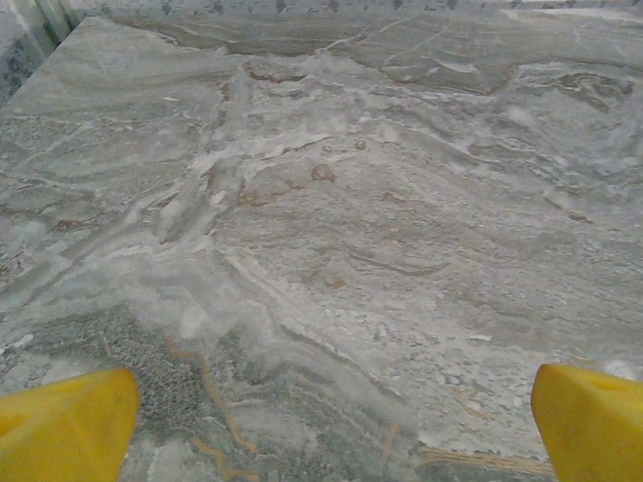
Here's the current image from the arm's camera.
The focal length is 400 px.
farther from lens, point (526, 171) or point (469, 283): point (526, 171)
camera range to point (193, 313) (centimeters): 17.8
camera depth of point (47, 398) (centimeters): 7.5
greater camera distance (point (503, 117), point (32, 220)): point (503, 117)
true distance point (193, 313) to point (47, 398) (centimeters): 10.3
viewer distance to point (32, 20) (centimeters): 37.3
